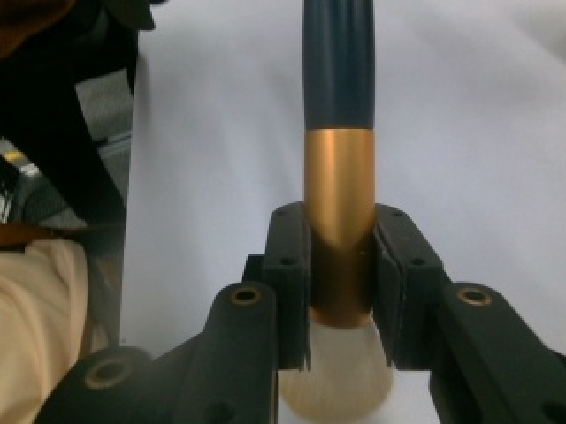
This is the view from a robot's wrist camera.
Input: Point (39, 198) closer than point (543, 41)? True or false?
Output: False
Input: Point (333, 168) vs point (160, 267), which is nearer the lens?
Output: Point (333, 168)
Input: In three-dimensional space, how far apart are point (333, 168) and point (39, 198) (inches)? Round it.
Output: 60 in
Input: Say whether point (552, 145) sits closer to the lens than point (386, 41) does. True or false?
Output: True
